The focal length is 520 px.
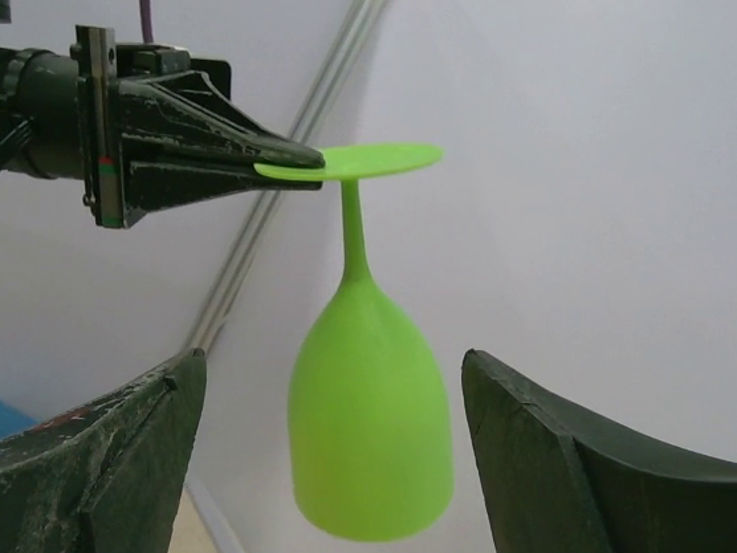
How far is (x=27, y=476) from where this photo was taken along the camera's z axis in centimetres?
6.4

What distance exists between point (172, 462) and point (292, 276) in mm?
691

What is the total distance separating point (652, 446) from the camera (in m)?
0.084

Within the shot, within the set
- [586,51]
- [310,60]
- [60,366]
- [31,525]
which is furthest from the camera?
[310,60]

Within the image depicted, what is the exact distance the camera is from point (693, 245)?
18.02 inches

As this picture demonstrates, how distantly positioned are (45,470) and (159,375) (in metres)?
0.050

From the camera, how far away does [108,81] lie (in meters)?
0.194

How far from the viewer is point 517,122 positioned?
60.1 centimetres

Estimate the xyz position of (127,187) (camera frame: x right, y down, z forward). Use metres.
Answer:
(-0.098, -0.036, 0.208)

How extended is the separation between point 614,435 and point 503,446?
30 mm

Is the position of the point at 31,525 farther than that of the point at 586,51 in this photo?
No

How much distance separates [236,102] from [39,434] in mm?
793

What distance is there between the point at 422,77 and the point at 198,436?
0.673 meters

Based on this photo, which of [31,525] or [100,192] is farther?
[100,192]

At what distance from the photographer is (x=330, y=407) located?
0.220 metres

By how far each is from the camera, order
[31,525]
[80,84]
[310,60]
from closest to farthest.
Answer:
[31,525]
[80,84]
[310,60]

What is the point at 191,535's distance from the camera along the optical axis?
0.716 metres

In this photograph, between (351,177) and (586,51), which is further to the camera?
(586,51)

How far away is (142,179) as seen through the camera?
0.206 metres

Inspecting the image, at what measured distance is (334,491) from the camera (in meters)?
0.226

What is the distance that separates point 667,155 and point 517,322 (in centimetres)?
20.7

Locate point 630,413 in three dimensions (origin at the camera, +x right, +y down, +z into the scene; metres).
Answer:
(0.231, 0.121, 0.462)

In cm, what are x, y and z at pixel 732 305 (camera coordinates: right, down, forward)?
(29.7, 2.4, 43.1)
